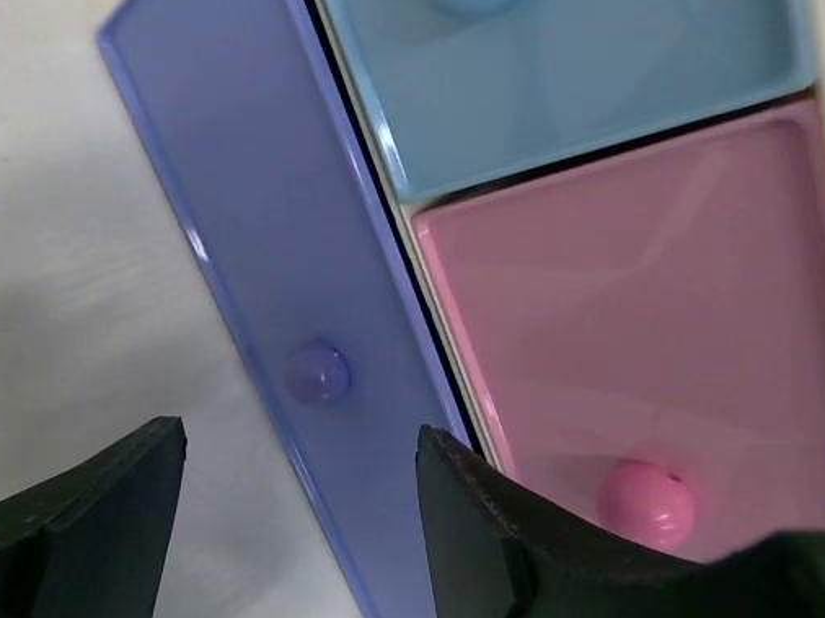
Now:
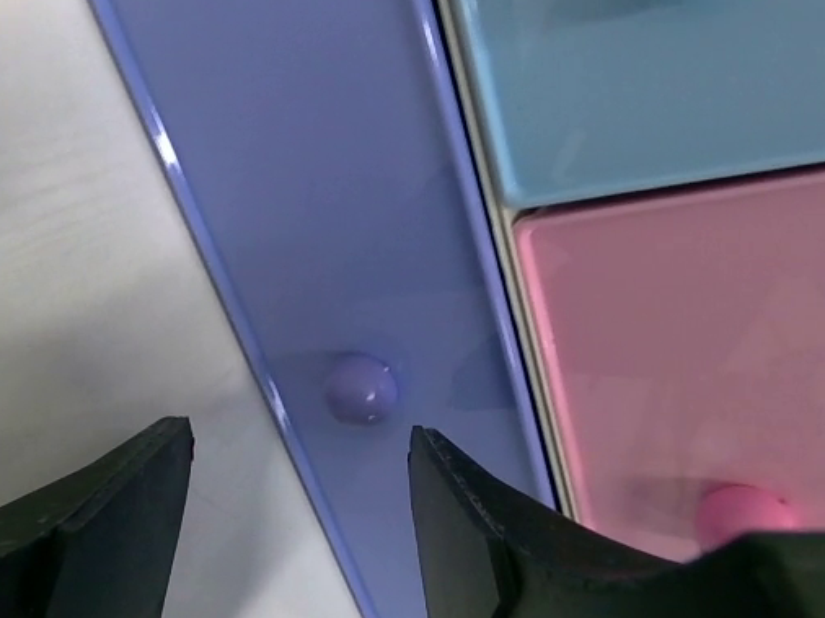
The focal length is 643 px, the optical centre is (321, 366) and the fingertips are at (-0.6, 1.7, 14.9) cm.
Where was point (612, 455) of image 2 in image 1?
[531, 434]
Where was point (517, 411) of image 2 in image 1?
[433, 386]
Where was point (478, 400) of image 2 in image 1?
[407, 379]
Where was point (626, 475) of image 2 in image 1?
[545, 452]
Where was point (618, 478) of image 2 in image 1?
[539, 455]
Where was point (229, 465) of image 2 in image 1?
[224, 456]
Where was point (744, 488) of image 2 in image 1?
[642, 465]
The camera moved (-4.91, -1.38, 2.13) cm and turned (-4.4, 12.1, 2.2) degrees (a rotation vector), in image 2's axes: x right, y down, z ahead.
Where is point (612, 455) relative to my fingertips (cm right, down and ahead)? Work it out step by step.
Same point in image 1: (531, 434)
Lens distortion: small
With the camera's turn undone = (531, 434) rotated by (4.4, -12.1, -2.2) degrees = (389, 377)
Shift in x = 389 - 612 = -223 px
Pixels from centre = 389 - 321 = 68 px
Depth = (focal length · move right - pixels from centre · move ahead) / shift = (643 · (-4.91) - 68 · 2.13) / (-223) = (-3157.13 - 144.84) / (-223) = -3301.97 / (-223) = 14.8 cm
Right of the camera = (x - centre x) · depth / focal length = (612 - 321) · 14.8 / 643 = 6.7 cm
Down from the camera = (y - centre y) · depth / focal length = (455 - 366) · 14.8 / 643 = 2.0 cm
Offset = (right, down, depth) - fingertips = (6.7, 2.0, 14.8) - (-0.6, 1.7, 14.9) = (7.3, 0.3, -0.1) cm
If I closed now, would that point be between the fingertips? no
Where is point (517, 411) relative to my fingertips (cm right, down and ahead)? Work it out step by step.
Same point in image 1: (433, 386)
Lens distortion: small
With the camera's turn undone = (433, 386) rotated by (4.4, -12.1, -2.2) degrees = (296, 335)
Shift in x = 296 - 517 = -221 px
Pixels from centre = 296 - 321 = -25 px
Depth = (focal length · move right - pixels from centre · move ahead) / shift = (643 · (-4.91) - (-25) · 2.13) / (-221) = (-3157.13 - (-53.25)) / (-221) = -3103.88 / (-221) = 14.0 cm
Right of the camera = (x - centre x) · depth / focal length = (517 - 321) · 14.0 / 643 = 4.3 cm
Down from the camera = (y - centre y) · depth / focal length = (411 - 366) · 14.0 / 643 = 1.0 cm
Offset = (right, down, depth) - fingertips = (4.3, 1.0, 14.0) - (-0.6, 1.7, 14.9) = (4.9, -0.7, -0.9) cm
If I closed now, would that point be between the fingertips? maybe
